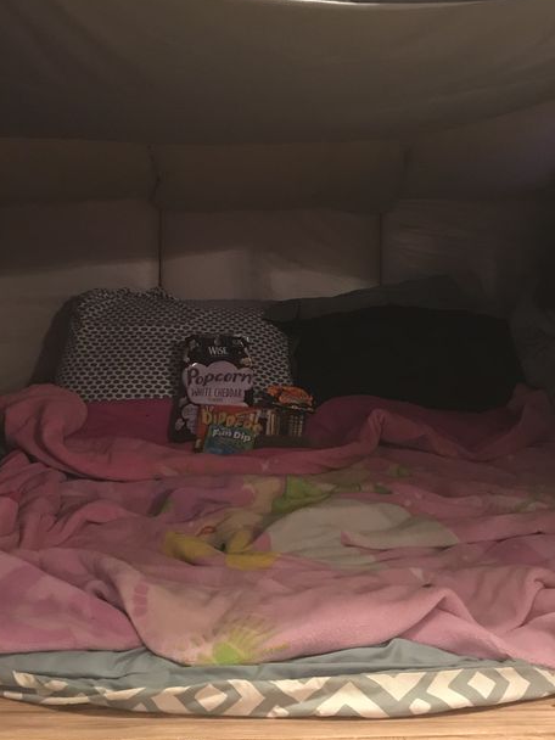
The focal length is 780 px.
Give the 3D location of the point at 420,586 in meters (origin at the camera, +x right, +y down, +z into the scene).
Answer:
(0.18, 0.27, 0.96)

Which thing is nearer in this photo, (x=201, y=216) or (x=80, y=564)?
(x=80, y=564)

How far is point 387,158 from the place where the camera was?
1670 millimetres

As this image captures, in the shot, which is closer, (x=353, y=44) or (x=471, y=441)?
(x=353, y=44)

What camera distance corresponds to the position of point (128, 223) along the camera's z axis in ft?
5.90

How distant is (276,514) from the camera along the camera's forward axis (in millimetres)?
1161

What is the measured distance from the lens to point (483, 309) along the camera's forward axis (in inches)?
71.4

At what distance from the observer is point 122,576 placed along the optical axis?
35.7 inches

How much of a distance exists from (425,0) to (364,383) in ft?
2.96

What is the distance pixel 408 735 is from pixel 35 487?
72 centimetres

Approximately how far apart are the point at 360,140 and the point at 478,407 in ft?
2.00

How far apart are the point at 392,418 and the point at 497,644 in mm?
670

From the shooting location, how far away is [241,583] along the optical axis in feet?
3.14

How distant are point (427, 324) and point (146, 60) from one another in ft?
2.73

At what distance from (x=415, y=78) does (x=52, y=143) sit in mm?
796

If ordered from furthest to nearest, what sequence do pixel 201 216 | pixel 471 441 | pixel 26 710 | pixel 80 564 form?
1. pixel 201 216
2. pixel 471 441
3. pixel 80 564
4. pixel 26 710

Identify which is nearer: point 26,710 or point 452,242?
point 26,710

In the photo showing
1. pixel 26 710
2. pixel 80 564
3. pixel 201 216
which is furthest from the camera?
pixel 201 216

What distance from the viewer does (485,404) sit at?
164 centimetres

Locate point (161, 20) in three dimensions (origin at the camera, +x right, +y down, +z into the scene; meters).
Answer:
(-0.14, -0.44, 0.97)

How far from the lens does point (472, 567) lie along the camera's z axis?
3.30ft

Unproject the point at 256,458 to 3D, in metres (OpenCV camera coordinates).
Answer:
(-0.04, 0.15, 1.37)

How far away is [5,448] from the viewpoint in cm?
144
